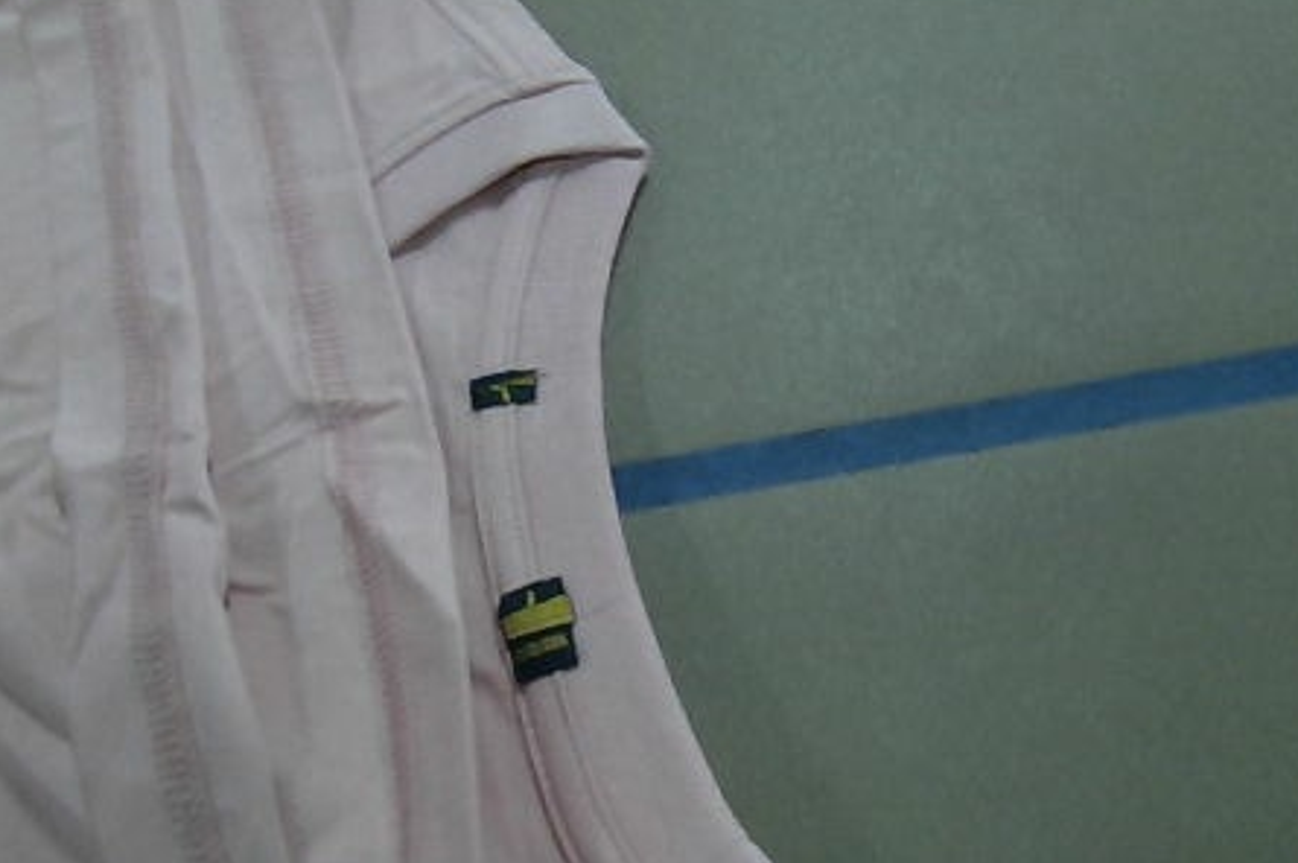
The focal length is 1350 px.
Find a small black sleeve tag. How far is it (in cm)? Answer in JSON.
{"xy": [538, 610], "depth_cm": 22.8}
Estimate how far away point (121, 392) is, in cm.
23.7
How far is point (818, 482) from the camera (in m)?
0.240
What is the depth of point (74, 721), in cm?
21.3
